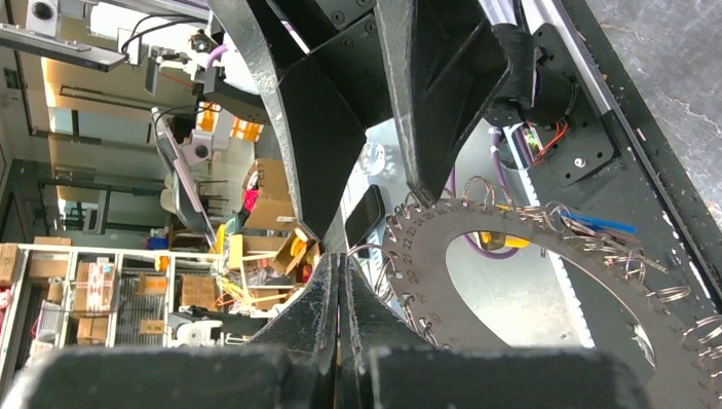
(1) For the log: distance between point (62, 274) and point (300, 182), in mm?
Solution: 3683 mm
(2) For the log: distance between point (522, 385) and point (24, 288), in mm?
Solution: 3811 mm
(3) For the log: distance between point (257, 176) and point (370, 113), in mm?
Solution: 2961 mm
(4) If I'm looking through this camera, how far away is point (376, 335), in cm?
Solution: 8.1 cm
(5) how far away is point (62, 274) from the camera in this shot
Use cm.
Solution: 312.2 cm
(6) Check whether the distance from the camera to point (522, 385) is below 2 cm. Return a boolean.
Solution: false
